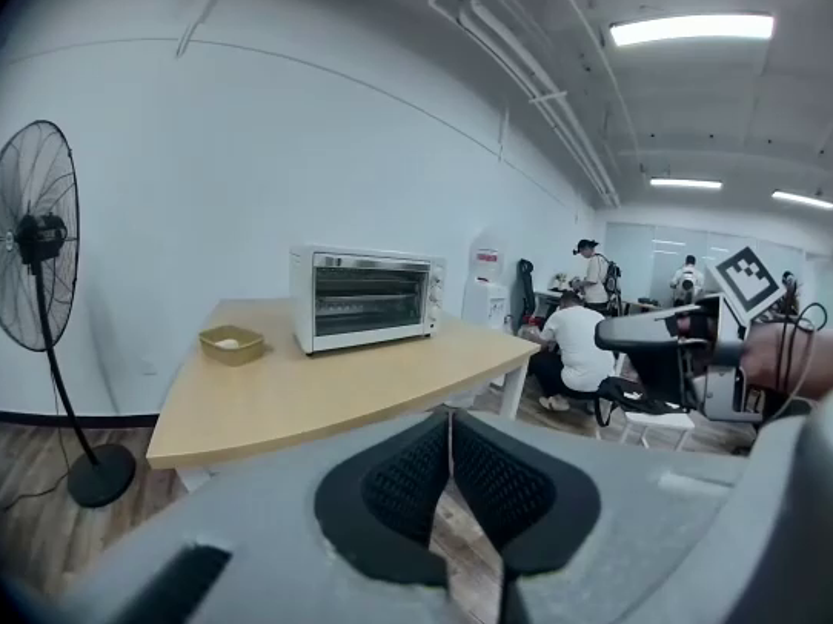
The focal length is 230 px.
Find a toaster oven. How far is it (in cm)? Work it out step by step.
Location: (366, 298)
Opposite edges: (359, 346), (367, 251)
Apparent size = √((367 − 359)² + (346 − 251)²) = 95 px
True size ≈ 24.7 cm
Depth = focal length × true size ÷ apparent size = 230 × 24.7 ÷ 95 = 59.8 cm
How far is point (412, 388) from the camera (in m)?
0.453
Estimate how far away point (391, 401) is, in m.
0.395
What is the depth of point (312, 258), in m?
0.460
